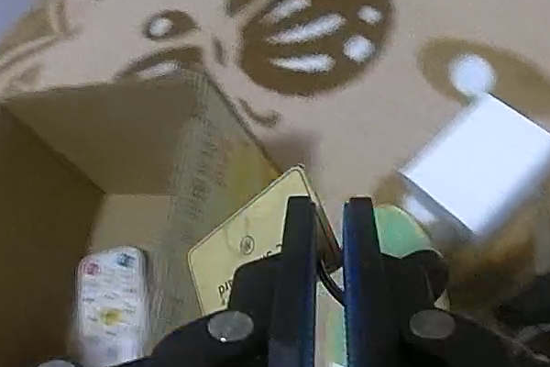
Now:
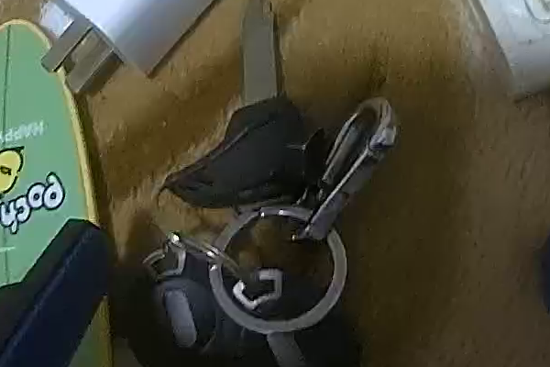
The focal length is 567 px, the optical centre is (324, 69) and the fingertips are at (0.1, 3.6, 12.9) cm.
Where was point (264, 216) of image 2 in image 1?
[541, 329]
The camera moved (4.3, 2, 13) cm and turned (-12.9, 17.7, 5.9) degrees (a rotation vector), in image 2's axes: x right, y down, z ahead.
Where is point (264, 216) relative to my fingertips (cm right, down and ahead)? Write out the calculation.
Same point in image 1: (541, 329)
Lens distortion: too large to triangulate
Estimated depth ~ 12.2 cm
Right of the camera = (x - centre x) * depth / focal length = (264 - 324) * 12.2 / 567 = -1.3 cm
Down from the camera = (y - centre y) * depth / focal length = (216 - 69) * 12.2 / 567 = 3.2 cm
Offset = (right, down, depth) - fingertips = (-1.3, 3.2, 12.2) - (0.1, 3.6, 12.9) = (-1.4, -0.4, -0.7) cm
Would closing now pinch that exact spot? yes
